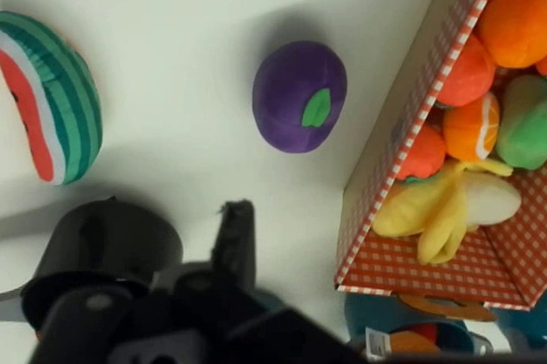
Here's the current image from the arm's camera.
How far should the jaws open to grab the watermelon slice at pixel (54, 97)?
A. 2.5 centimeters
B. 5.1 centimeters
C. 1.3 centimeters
B.
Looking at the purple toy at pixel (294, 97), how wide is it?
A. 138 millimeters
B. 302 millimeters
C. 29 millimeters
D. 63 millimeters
D.
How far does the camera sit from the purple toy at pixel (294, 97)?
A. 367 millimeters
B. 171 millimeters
A.
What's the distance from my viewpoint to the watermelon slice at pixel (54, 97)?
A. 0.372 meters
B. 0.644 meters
A.
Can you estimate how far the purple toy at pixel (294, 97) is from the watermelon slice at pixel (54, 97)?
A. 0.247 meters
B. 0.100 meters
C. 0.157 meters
C.
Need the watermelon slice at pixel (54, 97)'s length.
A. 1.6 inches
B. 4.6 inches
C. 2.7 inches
B.
